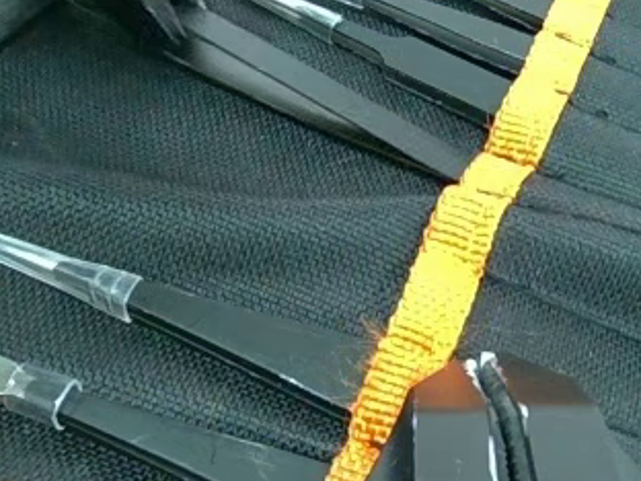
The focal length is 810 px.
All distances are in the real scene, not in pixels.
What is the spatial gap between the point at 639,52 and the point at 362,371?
0.275 ft

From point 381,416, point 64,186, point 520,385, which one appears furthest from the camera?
point 64,186

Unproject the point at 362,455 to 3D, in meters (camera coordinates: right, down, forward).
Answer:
(0.005, 0.026, 0.099)

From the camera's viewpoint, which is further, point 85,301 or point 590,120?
point 590,120

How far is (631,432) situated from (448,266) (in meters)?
0.034

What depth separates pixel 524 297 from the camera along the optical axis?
0.113 metres

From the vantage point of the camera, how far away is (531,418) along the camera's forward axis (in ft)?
0.240

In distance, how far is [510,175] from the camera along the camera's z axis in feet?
0.414

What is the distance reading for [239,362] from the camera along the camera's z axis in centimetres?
10.7

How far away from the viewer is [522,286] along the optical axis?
11.4 centimetres

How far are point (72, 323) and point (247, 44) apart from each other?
0.058 metres

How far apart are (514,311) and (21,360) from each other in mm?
66

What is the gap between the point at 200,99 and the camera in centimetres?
13.8

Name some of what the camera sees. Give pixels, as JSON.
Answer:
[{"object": "orange band", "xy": [453, 243]}]

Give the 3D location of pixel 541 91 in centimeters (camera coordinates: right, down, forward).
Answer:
(3.7, -2.5, 13.9)

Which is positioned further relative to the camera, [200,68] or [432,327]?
[200,68]

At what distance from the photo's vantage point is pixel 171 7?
142mm

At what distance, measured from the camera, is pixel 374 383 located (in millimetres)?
104
